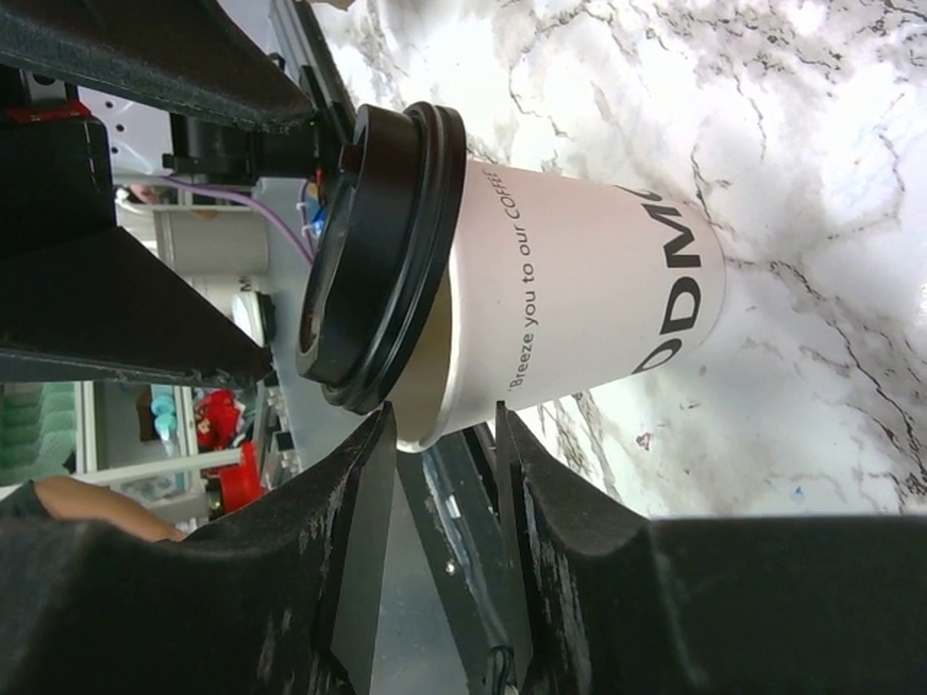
The black lid lies at roughly 0.132 m from the camera.
The breadth of the takeout coffee cup is about 0.113 m.
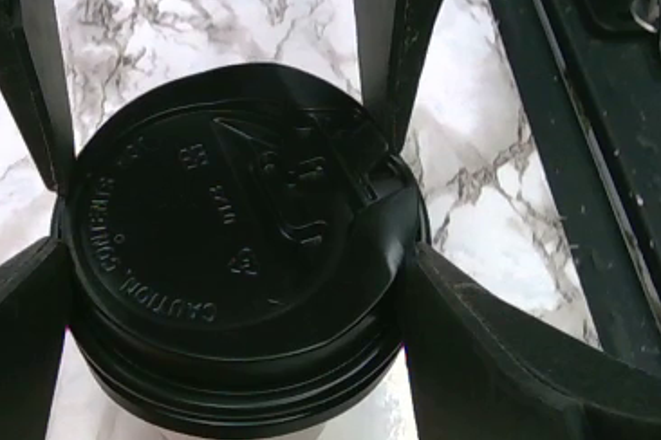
The black lid lies at roughly 0.149 m from the camera.
The breadth of the black lid is about 0.070 m.
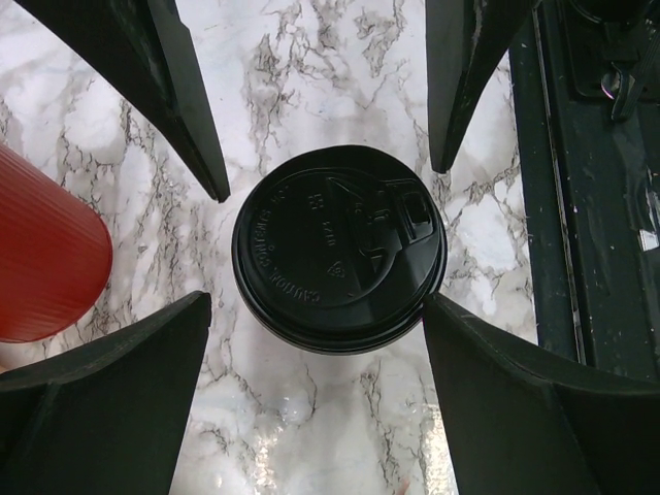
The black lid lies at roughly 0.157 m from the camera.
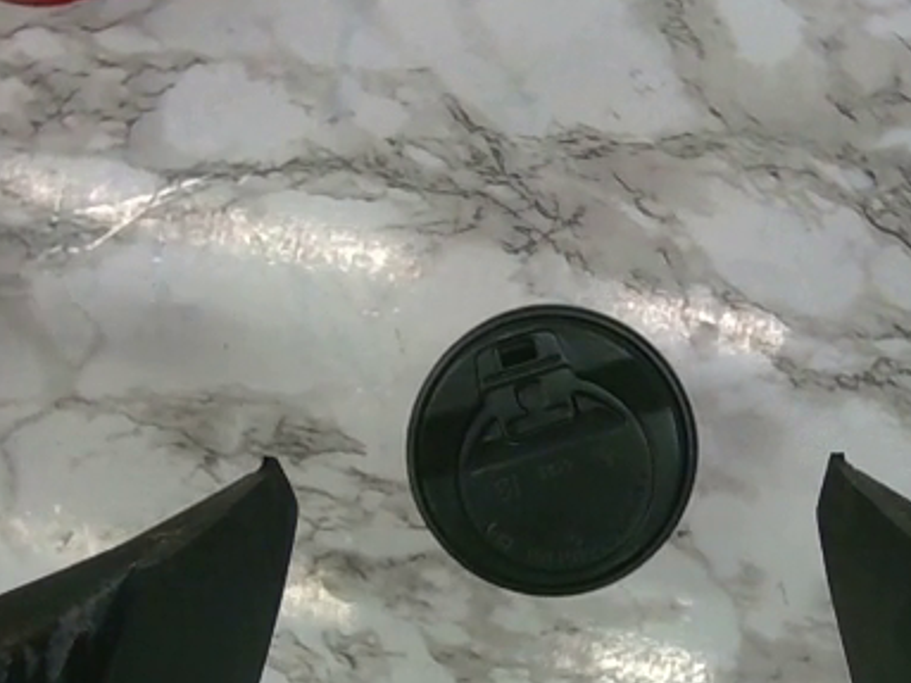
The black lid lies at roughly 0.281 m from the camera.
